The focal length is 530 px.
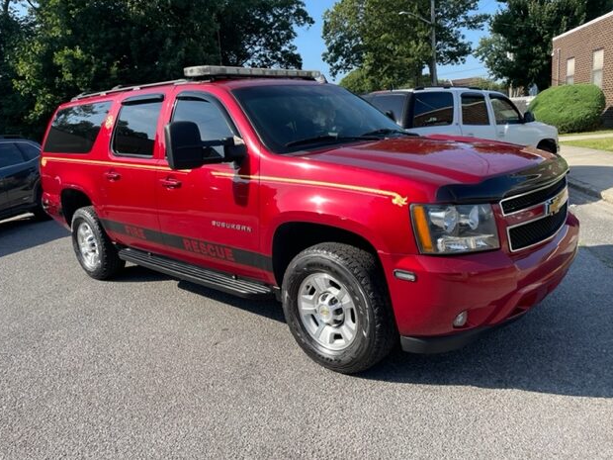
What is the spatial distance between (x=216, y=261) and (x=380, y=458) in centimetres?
210

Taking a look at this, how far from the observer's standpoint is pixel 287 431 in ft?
9.62

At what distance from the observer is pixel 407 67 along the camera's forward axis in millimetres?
38986

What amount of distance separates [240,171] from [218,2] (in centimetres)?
1913

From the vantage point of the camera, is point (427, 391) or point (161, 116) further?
point (161, 116)

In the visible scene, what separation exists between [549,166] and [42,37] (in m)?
19.9

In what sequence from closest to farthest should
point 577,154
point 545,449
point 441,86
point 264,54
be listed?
1. point 545,449
2. point 441,86
3. point 577,154
4. point 264,54

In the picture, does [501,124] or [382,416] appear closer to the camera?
[382,416]

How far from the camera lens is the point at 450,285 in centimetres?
287

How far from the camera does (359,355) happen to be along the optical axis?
3.29 metres

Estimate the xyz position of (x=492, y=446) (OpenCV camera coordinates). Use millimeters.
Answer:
(939, 1092, 2680)

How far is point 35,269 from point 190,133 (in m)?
4.32

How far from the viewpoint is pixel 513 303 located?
119 inches

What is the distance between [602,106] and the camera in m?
20.1

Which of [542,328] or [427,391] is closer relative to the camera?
[427,391]

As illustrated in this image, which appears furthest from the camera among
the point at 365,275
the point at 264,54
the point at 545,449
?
the point at 264,54

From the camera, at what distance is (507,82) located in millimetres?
33915

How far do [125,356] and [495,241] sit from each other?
2.78 m

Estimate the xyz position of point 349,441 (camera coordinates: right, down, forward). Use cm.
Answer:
(23, 112, 281)

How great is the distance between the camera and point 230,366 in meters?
3.71

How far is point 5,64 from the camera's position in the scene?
68.6 feet

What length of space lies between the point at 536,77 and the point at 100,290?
103ft

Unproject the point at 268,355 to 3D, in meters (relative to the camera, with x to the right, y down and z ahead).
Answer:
(-0.27, 0.90, 3.82)
